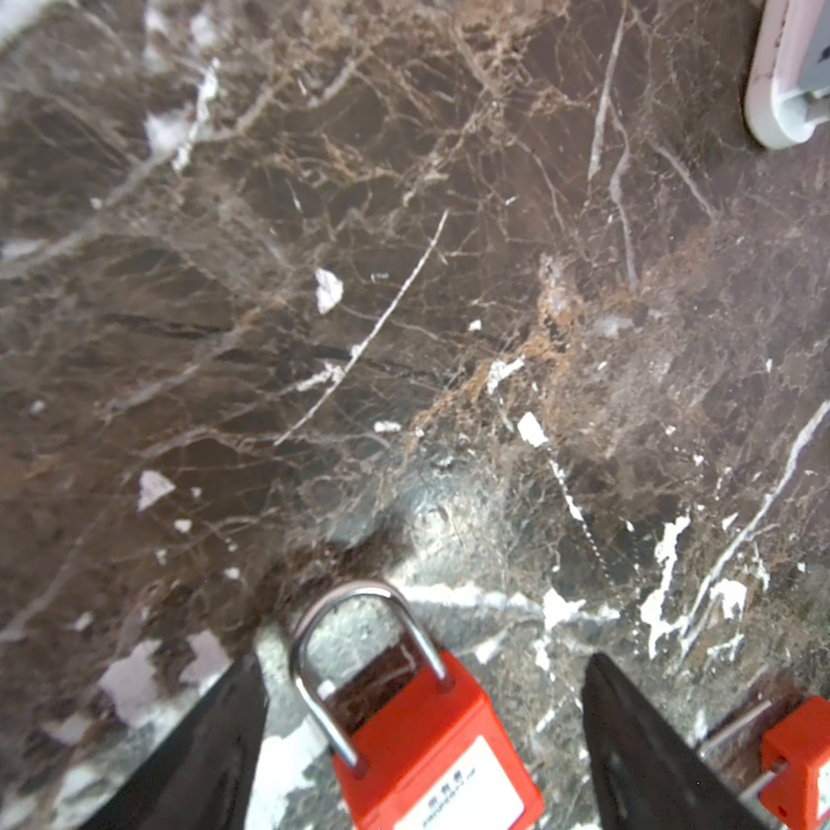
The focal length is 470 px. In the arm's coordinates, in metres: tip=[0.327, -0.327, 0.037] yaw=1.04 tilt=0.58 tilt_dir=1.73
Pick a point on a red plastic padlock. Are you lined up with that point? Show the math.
Red plastic padlock: pixel (430, 770)
Spot straight below the gripper: (366, 618)
Offset right in the picture ≈ 0.008 m
Offset up in the picture ≈ -0.027 m
Picture right, in the arm's axes = (cos(yaw), sin(yaw)) = (cos(1.04), sin(1.04)) = (0.506, 0.862)
Picture up, in the arm's axes = (-sin(yaw), cos(yaw)) = (-0.862, 0.506)
Move = offset right × picture right + offset up × picture up = 0.008 × (0.506, 0.862) + (-0.027) × (-0.862, 0.506) = (0.027, -0.007) m
New position = tip + move = (0.327, -0.327) + (0.027, -0.007) = (0.354, -0.334) m
Distance to move = √(0.027² + (-0.007)²) = 0.028 m
Lined up (within 0.02 m)? 0.028 ≥ 0.02, so no
